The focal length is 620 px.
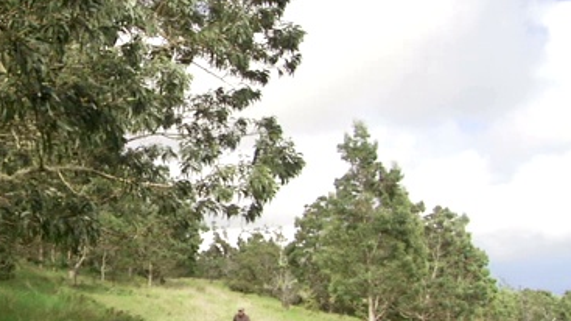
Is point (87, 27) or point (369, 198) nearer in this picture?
point (87, 27)

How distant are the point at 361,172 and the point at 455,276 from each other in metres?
13.0

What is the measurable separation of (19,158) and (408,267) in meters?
23.8

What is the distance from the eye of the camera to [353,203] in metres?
31.2

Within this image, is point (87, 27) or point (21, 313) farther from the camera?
point (21, 313)

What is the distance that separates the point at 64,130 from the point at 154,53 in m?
5.33

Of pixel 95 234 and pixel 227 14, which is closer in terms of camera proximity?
pixel 95 234

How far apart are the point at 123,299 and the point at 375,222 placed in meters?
12.2

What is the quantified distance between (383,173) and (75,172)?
24567 mm

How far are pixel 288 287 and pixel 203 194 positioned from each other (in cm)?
3824

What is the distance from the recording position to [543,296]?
52.4 metres

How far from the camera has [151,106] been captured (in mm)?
7220

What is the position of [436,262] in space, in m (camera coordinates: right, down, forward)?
(8.74, 5.92, 37.54)

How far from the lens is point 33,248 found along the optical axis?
1301cm

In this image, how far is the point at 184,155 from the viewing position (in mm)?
9381

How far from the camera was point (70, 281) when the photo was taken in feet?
88.4

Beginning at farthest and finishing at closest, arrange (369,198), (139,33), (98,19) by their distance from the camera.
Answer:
1. (369,198)
2. (139,33)
3. (98,19)

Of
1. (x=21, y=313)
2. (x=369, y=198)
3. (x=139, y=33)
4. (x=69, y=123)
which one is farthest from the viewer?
(x=369, y=198)

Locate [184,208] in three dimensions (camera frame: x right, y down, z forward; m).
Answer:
(-1.63, 0.76, 9.90)

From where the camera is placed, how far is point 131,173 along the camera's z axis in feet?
27.8

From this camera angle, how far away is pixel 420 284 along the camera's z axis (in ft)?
101

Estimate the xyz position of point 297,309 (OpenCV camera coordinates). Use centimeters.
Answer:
(77, 1011, 4304)

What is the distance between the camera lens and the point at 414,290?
3054cm
